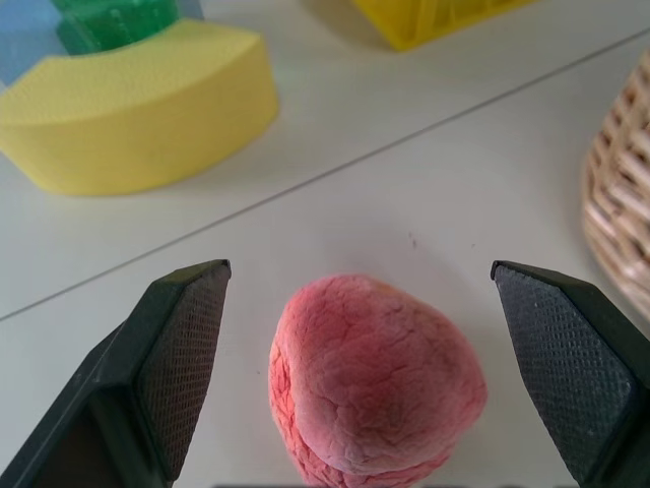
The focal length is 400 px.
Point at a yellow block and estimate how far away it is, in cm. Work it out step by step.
Position in the image: (134, 117)
Edges: (119, 49), (157, 185)
Apparent span = √((157 − 119)² + (185 − 49)²) = 141 px
Actual span ≈ 7.2 cm
Depth = focal length × actual span / apparent span = 400 × 7.2 / 141 = 20.4 cm
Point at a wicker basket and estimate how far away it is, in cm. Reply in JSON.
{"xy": [616, 167], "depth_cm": 14.9}
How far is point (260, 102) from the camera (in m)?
0.219
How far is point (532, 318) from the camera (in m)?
0.084
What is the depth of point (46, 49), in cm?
22.5
